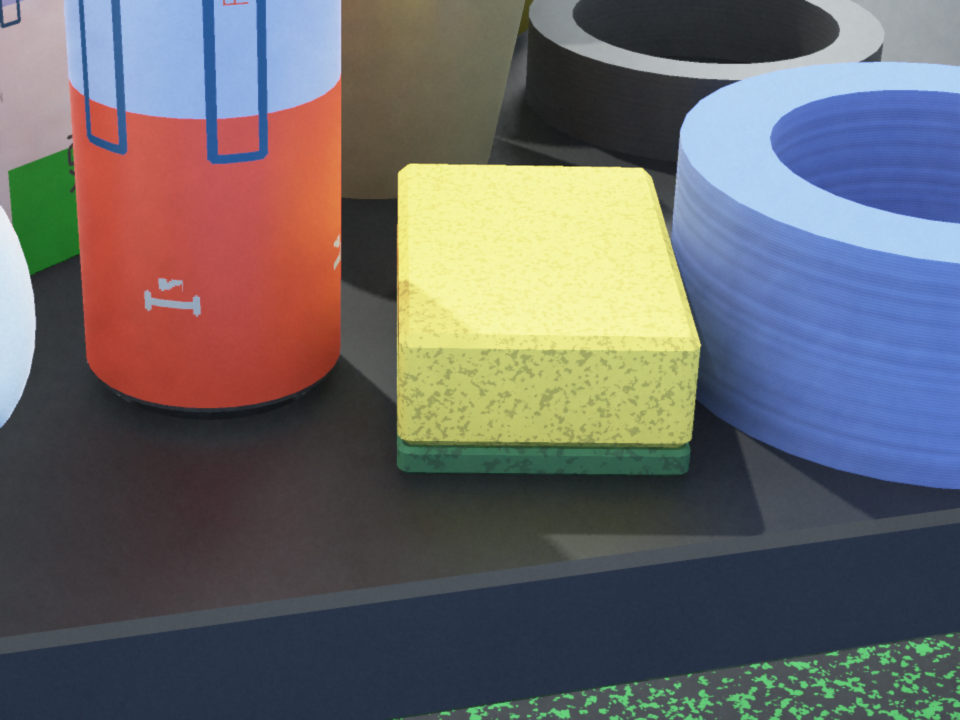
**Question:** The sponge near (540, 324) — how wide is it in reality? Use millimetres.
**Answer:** About 57 mm.

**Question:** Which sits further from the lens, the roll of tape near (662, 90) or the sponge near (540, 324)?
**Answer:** The roll of tape.

